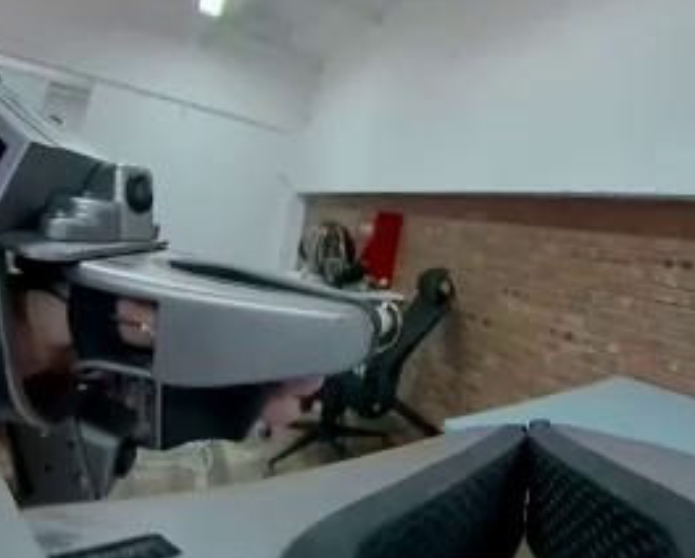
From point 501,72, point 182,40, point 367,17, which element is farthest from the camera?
point 182,40

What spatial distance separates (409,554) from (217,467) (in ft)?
6.720

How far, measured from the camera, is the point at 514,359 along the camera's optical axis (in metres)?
1.687

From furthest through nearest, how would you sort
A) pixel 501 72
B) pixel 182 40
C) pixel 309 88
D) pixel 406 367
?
pixel 309 88
pixel 182 40
pixel 406 367
pixel 501 72

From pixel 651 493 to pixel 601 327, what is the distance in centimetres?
149.4

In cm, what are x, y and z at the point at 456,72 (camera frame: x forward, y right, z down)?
(206.0, 54.7, -118.4)

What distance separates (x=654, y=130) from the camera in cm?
95.7

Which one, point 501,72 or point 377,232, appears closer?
point 501,72

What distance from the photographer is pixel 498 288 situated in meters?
1.807

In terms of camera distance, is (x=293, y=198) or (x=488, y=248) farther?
(x=293, y=198)

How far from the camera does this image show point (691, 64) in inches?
32.07

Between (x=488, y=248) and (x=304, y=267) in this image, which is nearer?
(x=488, y=248)

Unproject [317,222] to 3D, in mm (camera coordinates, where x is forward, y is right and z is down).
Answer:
(4320, -321, -576)

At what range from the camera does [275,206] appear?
486.4 cm

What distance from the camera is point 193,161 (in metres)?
4.511

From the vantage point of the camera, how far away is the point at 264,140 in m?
4.693

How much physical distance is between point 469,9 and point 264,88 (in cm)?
308.5

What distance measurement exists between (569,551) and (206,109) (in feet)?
16.477

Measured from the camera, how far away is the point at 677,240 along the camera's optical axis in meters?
0.987

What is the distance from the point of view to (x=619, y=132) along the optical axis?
108.2 cm

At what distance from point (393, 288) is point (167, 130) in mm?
3219

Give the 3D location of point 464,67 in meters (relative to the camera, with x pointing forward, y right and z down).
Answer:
(1.991, 0.575, -1.187)

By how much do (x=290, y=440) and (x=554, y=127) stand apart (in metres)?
1.959
